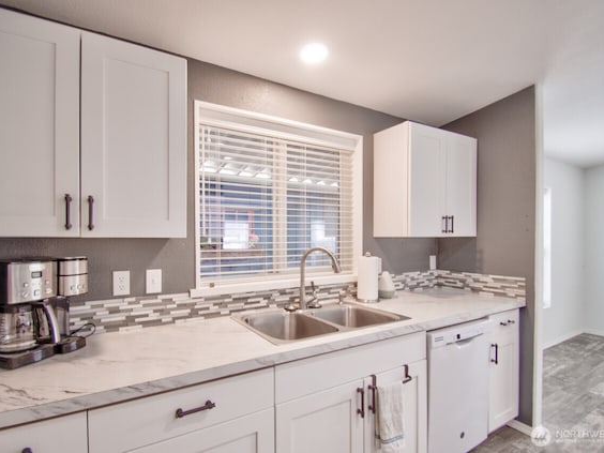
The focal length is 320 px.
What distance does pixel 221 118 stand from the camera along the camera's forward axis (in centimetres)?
187

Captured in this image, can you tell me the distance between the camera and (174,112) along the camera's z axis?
4.62ft

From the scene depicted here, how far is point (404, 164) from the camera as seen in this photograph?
7.47ft

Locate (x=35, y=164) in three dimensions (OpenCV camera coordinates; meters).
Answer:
(-0.97, -0.23, 1.11)

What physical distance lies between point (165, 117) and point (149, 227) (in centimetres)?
50

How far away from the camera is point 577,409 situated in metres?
2.63

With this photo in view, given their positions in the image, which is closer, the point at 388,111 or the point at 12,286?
the point at 12,286

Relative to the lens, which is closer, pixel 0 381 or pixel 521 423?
pixel 0 381

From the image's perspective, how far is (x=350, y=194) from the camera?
2.47 meters

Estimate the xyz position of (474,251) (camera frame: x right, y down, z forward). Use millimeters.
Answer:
(1427, 204, 2675)

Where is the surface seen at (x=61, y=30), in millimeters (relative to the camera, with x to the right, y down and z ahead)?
(-919, -748, 1164)

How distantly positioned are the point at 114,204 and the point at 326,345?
1.07 meters

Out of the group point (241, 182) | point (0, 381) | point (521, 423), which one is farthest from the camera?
point (521, 423)

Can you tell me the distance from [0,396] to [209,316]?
0.96 metres

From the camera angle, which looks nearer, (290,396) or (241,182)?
(290,396)

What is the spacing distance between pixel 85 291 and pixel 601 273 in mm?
5962

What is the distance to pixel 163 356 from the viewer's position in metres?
1.20

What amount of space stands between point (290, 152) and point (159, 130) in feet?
3.39

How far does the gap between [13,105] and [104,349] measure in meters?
0.97

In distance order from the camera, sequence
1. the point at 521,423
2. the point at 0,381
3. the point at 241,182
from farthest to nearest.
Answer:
1. the point at 521,423
2. the point at 241,182
3. the point at 0,381

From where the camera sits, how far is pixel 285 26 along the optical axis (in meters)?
1.56

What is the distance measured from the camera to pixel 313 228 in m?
2.30

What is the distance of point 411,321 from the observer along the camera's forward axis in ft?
5.65
